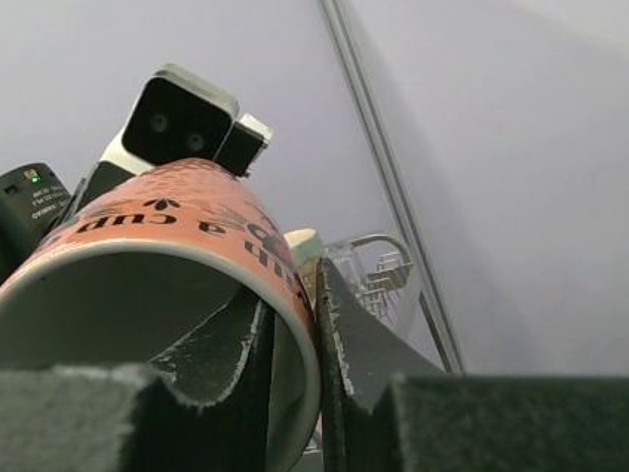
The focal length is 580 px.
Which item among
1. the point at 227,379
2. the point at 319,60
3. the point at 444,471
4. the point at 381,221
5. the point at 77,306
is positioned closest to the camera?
the point at 444,471

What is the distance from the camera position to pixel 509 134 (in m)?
0.83

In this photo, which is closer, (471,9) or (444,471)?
(444,471)

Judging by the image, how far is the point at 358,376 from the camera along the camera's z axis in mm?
81

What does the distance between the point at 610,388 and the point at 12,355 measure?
0.12 metres

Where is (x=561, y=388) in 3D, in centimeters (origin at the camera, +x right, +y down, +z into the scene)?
(1.5, 0.9, 3.5)

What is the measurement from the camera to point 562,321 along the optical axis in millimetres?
896

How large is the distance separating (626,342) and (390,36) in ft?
1.91

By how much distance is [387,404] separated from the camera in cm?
4.2

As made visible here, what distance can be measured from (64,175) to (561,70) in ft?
2.21

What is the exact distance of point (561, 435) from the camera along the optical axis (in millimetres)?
34

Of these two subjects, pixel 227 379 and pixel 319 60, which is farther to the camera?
pixel 319 60

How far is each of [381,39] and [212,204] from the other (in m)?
0.91

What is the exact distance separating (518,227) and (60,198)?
29.01 inches

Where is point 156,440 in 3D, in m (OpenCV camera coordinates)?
(-0.011, 0.014, 0.041)

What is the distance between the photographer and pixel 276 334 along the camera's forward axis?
12.9cm

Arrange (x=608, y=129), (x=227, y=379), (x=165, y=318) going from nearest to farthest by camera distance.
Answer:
(x=227, y=379) → (x=165, y=318) → (x=608, y=129)

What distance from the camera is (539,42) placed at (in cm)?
73.2

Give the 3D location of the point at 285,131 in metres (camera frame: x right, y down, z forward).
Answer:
(-0.049, -0.176, 0.970)

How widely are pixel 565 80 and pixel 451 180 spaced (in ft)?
0.92

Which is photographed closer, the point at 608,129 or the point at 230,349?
the point at 230,349

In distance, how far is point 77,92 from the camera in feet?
2.62

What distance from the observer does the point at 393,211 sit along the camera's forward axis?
1092 mm
